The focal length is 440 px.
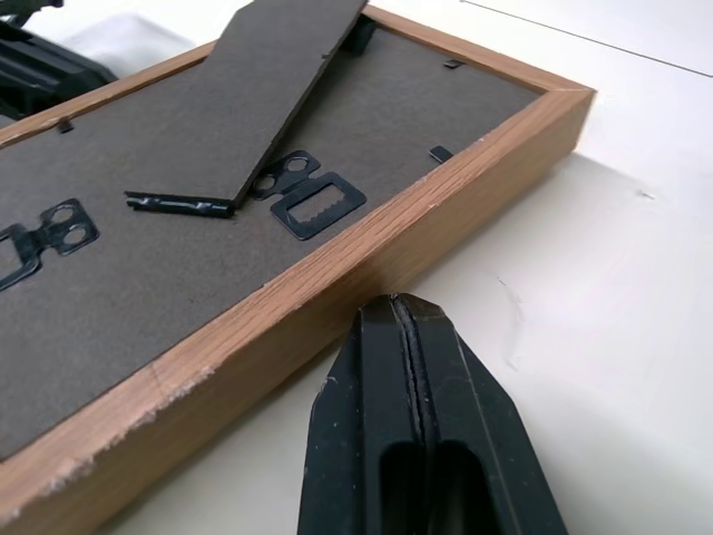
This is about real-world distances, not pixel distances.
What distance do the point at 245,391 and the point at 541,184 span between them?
11.1cm

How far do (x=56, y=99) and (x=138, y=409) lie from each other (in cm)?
17.0

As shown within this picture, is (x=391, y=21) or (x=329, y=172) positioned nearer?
(x=329, y=172)

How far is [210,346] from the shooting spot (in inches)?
3.18

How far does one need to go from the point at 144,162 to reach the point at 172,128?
0.016 metres

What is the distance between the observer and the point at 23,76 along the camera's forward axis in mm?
182

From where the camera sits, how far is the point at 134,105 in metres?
0.156

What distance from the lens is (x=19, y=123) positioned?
0.157 metres

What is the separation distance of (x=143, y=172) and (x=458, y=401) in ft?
0.359

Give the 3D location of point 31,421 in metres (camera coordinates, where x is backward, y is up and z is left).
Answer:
(-0.077, -0.027, 0.057)

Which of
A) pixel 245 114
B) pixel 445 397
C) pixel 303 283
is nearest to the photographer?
pixel 445 397

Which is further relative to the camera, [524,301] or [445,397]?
[524,301]

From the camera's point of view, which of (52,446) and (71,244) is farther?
(71,244)

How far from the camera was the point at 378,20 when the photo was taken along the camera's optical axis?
0.560 feet

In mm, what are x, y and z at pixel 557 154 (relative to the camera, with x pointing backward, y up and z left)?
(-129, 34, -61)

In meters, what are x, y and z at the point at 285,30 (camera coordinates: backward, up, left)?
(-0.158, 0.085, 0.023)

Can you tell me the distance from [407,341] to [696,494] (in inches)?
2.62

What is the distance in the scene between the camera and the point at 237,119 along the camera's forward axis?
13.3 centimetres

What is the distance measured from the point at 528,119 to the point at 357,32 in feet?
0.249

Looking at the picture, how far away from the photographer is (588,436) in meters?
0.091

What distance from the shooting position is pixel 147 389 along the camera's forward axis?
0.251 ft

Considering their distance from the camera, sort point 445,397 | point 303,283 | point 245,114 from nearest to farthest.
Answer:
point 445,397 → point 303,283 → point 245,114

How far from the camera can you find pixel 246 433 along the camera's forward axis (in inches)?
3.64
